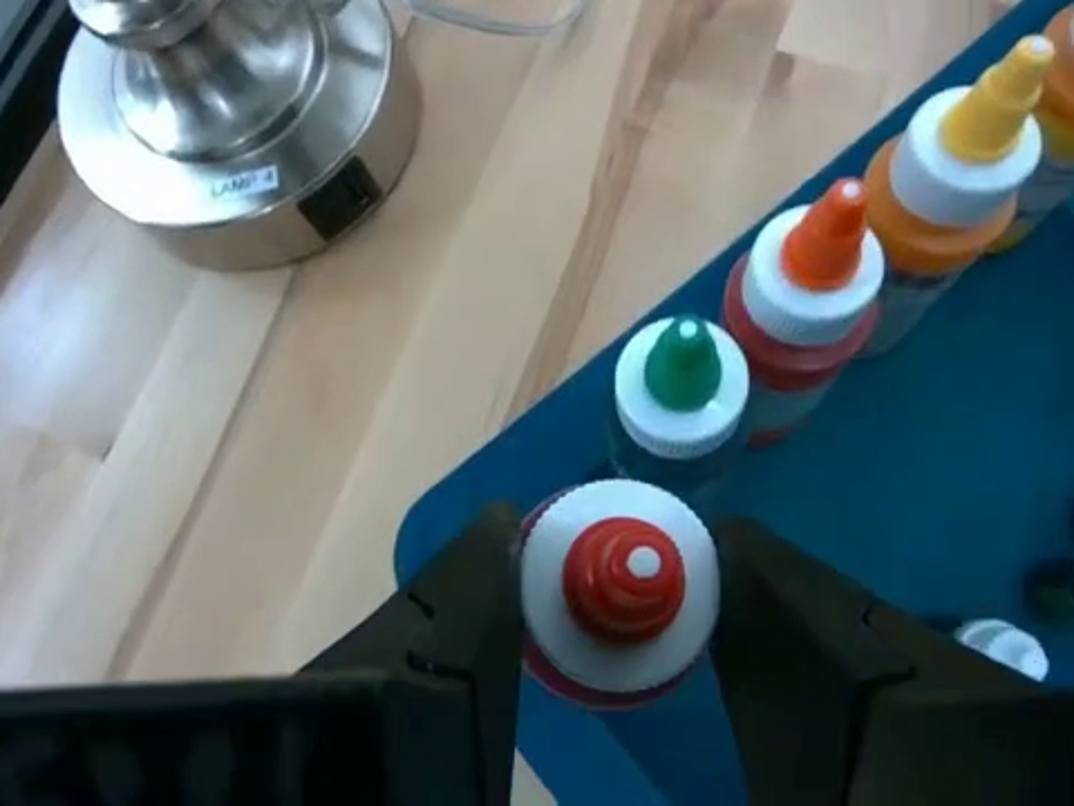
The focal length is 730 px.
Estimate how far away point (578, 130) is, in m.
0.280
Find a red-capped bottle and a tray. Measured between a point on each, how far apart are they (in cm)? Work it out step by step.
Red-capped bottle: pixel (616, 587), depth ≈ 8.9 cm
Tray: pixel (999, 426), depth ≈ 23.4 cm
Difference in the image plane ≈ 13.7 cm
Depth difference = 23.4 - 8.9 = 14.5 cm
Distance = sqrt(difference in the image plane^2 + depth difference^2) = sqrt(13.7^2 + 14.5^2) = 19.9 cm
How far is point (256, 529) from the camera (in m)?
0.257
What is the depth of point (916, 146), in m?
0.155
